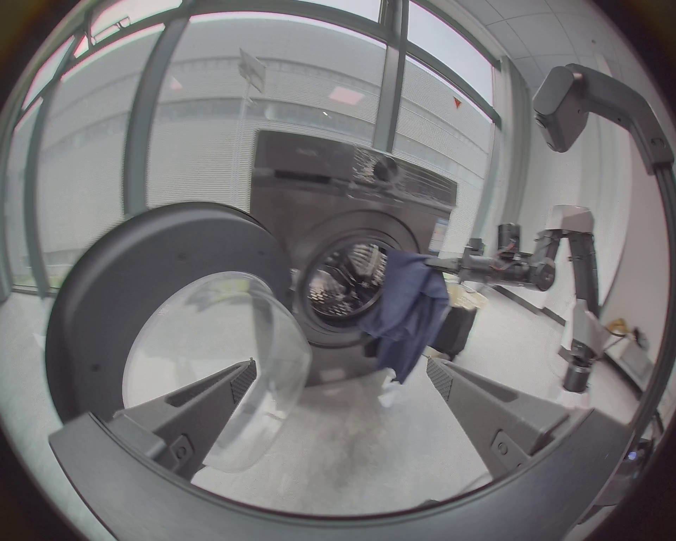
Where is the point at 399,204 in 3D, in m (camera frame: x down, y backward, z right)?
(-0.164, -0.441, 0.159)

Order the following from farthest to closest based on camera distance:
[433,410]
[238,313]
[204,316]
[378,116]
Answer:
[378,116] > [433,410] > [238,313] > [204,316]

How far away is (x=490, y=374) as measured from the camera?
75.1 centimetres

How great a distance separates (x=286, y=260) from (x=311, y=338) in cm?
31.0

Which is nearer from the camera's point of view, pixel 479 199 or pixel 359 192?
pixel 359 192

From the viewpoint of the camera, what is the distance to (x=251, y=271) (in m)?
0.26

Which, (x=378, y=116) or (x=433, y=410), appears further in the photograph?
(x=378, y=116)

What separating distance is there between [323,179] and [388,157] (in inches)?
6.47

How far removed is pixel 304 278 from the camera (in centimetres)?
45.4

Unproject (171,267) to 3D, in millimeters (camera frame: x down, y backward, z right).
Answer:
(-1, -133, -154)

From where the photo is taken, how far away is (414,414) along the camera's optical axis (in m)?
0.58

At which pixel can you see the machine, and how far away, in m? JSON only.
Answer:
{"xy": [351, 211], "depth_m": 0.417}

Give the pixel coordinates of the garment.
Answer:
[408,310]

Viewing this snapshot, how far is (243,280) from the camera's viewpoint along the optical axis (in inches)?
9.38

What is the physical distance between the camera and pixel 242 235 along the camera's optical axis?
0.22 meters

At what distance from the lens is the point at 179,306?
0.487 ft

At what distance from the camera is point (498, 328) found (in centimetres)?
118.7

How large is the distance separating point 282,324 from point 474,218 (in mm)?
2055

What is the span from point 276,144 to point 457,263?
43.1 centimetres
